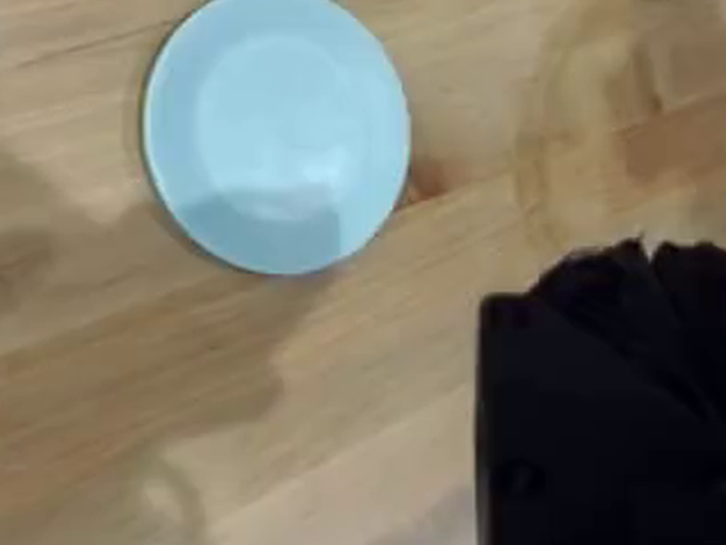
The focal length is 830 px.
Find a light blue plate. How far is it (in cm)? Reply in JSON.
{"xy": [275, 115], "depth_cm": 33.4}
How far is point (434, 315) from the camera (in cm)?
38.9
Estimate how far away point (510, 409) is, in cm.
14.1
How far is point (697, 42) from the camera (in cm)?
50.9
